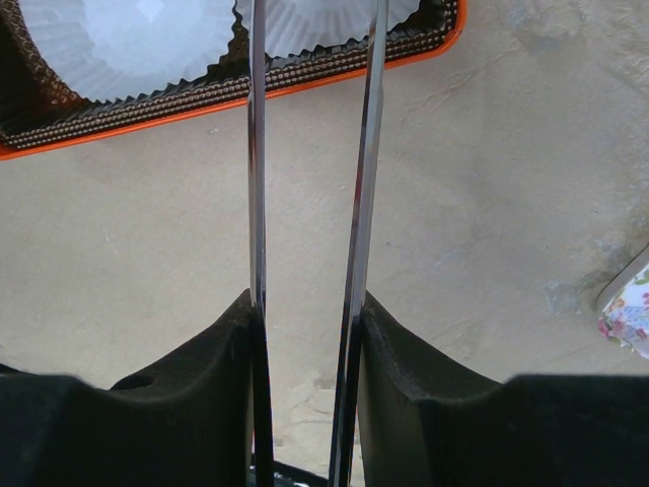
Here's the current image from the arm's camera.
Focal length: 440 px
At what distance from the camera does point 65,341 appear?
=> 0.302 m
I'm trying to tell which is farther from the camera, point 192,397 or point 218,160.
=> point 218,160
Work out how far point 101,256 is from the camera's viewpoint.
=> 0.266 m
Find the distance between point 564,285 and the camera.
=> 0.274 m
Find the real distance, not the image one, between point 564,285 and point 4,294.
=> 0.360 m
How far would I have to move to get from point 218,160 to point 65,341 in a straight line?
=> 0.182 m
